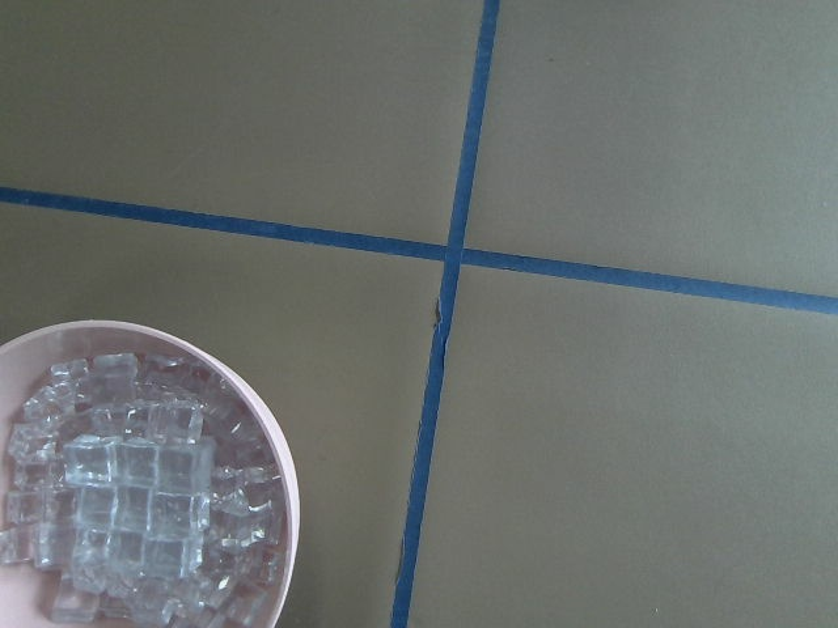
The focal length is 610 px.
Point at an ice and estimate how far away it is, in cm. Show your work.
Position in the image: (73, 607)
Opposite edges: (56, 596), (99, 608)
Size in pixels = sqrt((99 - 56)^2 + (608 - 596)^2) = 45 px
True size ≈ 2.5 cm
Depth = focal length * true size / size in pixels = 610 * 2.5 / 45 = 33.9 cm
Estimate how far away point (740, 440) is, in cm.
36.6
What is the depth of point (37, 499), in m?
0.346
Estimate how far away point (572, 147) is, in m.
0.384
